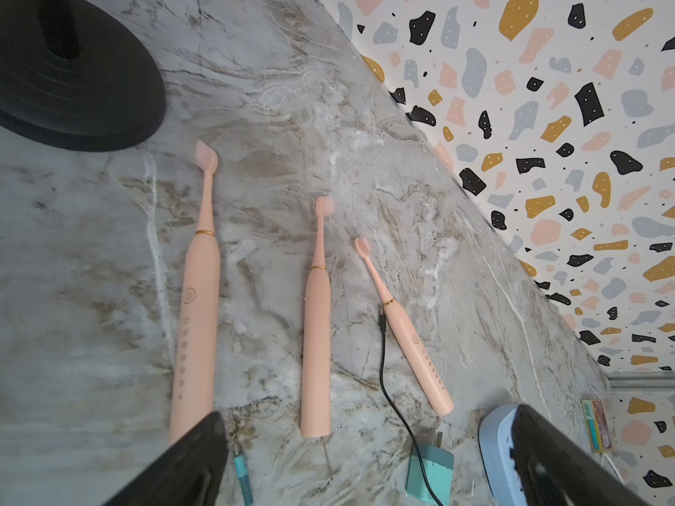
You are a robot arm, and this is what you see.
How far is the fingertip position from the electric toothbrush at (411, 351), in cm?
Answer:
about 22.9 centimeters
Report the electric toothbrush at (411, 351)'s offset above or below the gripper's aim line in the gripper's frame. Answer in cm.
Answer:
13.5 centimeters down
